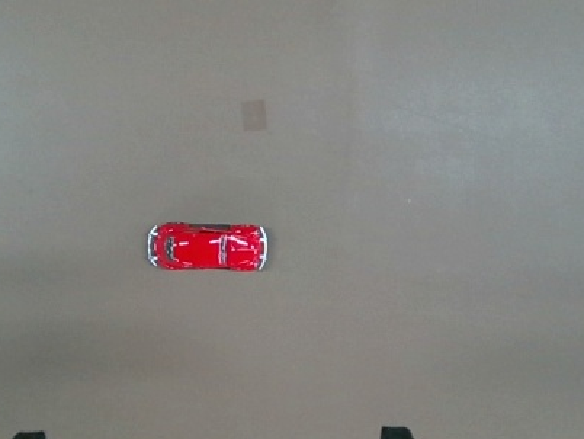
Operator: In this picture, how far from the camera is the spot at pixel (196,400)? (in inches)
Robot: I'd estimate 22.5 inches.
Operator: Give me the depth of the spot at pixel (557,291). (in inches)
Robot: 23.3 inches or so.
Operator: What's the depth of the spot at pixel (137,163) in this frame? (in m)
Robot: 0.547 meters or so.
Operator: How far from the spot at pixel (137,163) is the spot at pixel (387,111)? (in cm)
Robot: 25.1 centimeters
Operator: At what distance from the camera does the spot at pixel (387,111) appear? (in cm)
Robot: The camera is 56.2 centimeters from the spot at pixel (387,111).
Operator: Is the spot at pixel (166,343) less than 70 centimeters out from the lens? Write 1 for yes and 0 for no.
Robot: 1
